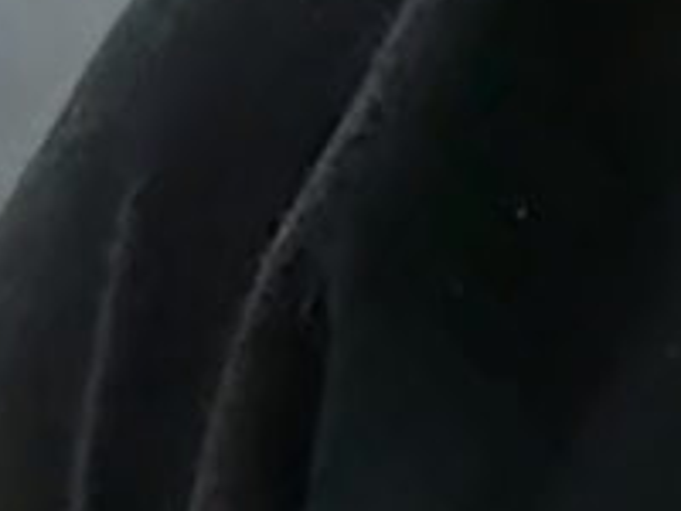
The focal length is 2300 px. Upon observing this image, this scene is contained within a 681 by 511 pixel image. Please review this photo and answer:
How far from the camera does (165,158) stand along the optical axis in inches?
9.31

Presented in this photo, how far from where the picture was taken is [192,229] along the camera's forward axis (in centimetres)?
23.0

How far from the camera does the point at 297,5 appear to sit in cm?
23.2

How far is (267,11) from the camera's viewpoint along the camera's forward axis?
235 mm

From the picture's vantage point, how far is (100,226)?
0.803 ft

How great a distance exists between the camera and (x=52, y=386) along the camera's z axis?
0.823ft

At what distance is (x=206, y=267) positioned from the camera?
228 millimetres

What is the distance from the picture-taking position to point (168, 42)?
0.24 m

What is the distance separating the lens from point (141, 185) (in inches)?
9.33
